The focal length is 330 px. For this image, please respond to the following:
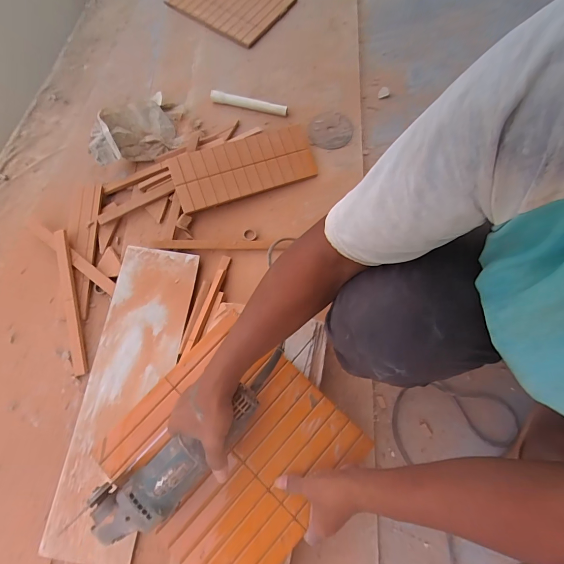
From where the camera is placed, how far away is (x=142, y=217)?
2.331 ft

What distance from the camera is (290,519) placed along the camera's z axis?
0.46m

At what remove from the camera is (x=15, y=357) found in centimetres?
65.2

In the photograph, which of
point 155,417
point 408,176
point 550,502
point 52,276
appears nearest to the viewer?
point 408,176

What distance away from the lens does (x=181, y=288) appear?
0.65 meters

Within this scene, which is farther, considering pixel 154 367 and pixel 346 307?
pixel 154 367

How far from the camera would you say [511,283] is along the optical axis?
262 millimetres

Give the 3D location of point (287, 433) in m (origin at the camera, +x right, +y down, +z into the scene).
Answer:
(0.008, 0.227, 0.496)

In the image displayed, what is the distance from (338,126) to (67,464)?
33.91 inches

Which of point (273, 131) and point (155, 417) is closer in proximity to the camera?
point (155, 417)

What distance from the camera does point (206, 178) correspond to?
0.68 m

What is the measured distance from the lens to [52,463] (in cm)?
59.7

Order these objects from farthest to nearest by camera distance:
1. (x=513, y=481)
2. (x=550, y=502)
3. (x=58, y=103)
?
1. (x=58, y=103)
2. (x=513, y=481)
3. (x=550, y=502)

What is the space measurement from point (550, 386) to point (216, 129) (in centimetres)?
75.6

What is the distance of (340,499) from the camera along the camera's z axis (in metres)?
0.40

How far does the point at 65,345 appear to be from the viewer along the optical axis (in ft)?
2.12

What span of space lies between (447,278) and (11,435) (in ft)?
2.55

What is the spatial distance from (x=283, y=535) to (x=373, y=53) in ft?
3.28

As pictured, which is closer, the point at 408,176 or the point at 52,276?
the point at 408,176

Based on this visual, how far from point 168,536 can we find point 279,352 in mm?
297

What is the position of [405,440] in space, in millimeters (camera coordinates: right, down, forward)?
(220, 282, 596)

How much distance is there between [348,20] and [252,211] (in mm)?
556

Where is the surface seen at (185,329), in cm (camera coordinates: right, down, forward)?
(-18.4, 9.1, 63.0)
